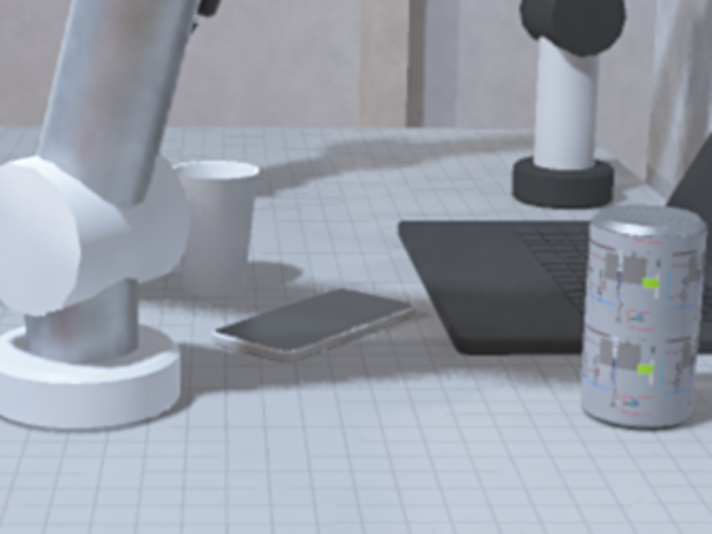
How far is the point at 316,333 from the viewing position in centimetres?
110.6

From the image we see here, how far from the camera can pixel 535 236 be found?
1.368m

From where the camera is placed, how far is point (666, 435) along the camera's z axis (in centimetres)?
96.1

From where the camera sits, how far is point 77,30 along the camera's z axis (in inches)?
35.04

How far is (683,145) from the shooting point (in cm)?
181.4

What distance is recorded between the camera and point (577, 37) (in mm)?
1485

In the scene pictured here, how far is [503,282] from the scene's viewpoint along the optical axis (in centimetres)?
122.8
